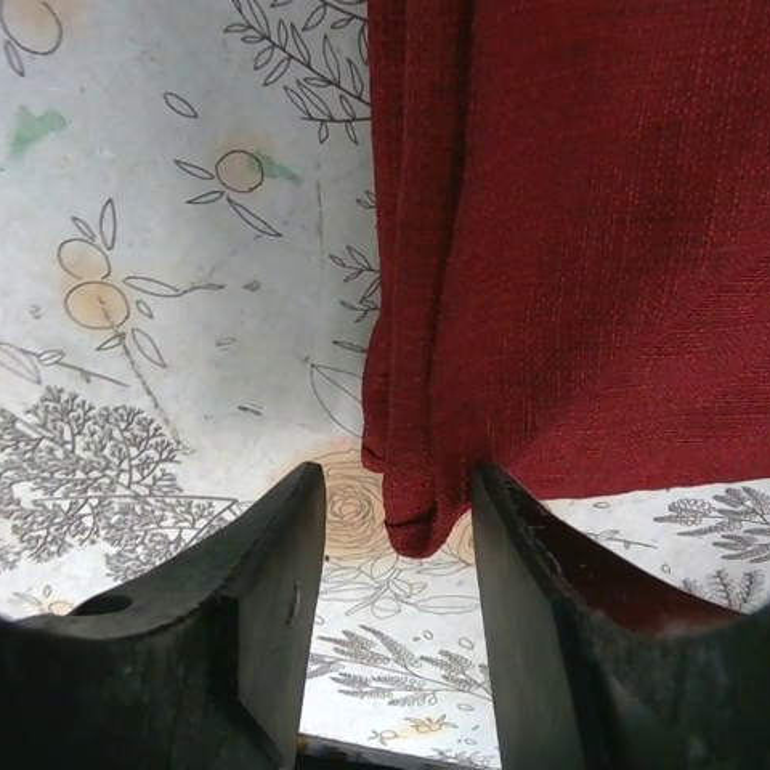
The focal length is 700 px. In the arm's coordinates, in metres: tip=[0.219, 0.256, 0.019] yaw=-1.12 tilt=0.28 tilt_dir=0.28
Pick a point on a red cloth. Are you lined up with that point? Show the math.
Red cloth: pixel (727, 196)
Spot straight below the gripper: (397, 468)
Offset right in the image ~ 0.060 m
Offset up in the image ~ 0.058 m
Image right, in the arm's axes = (cos(yaw), sin(yaw)) = (cos(-1.12), sin(-1.12)) = (0.436, -0.900)
Image up, in the arm's axes = (-sin(yaw), cos(yaw)) = (0.900, 0.436)
Move = offset right * image right + offset up * image up = 0.060 * (0.436, -0.900) + 0.058 * (0.900, 0.436) = (0.078, -0.029) m
Goal = tip + move = (0.219, 0.256) + (0.078, -0.029) = (0.297, 0.227) m
Length of the move = sqrt(0.078**2 + (-0.029)**2) = 0.083 m
Lined up (within 0.02 m)? 0.083 >= 0.02, so no
